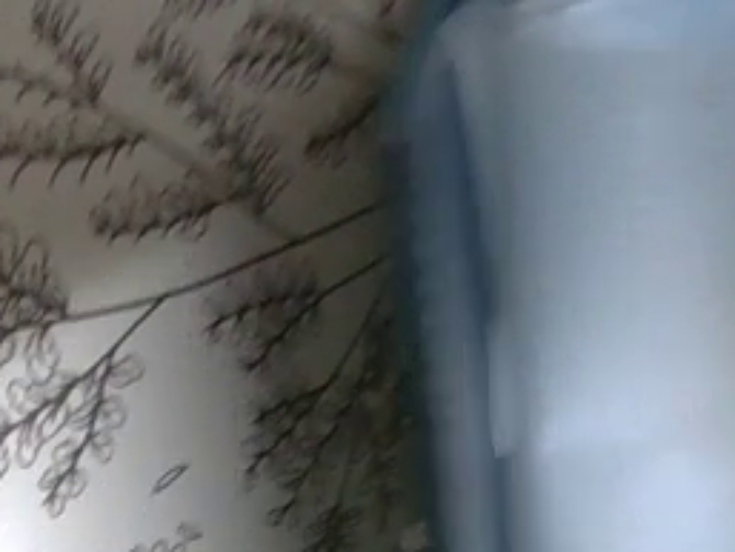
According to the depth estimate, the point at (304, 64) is 13.3 centimetres from the camera.
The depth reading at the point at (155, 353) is 12.3 centimetres.
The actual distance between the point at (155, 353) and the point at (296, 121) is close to 3.3 centimetres.
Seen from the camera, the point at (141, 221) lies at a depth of 11.8 centimetres.
